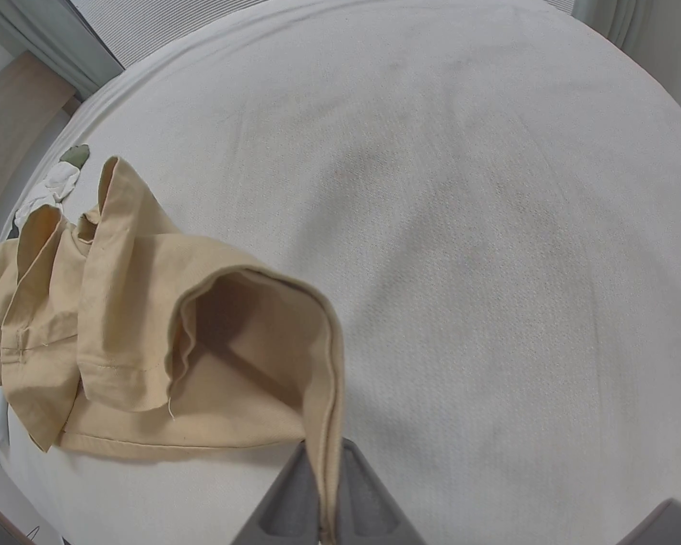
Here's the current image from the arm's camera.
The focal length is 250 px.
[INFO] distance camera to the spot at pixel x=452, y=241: 13 centimetres.
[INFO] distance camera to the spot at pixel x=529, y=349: 10 centimetres.
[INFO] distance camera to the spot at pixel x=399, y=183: 15 centimetres.
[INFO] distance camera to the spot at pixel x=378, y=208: 14 centimetres.
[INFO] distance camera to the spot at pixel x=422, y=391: 10 centimetres.
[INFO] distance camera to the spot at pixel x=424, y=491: 8 centimetres.
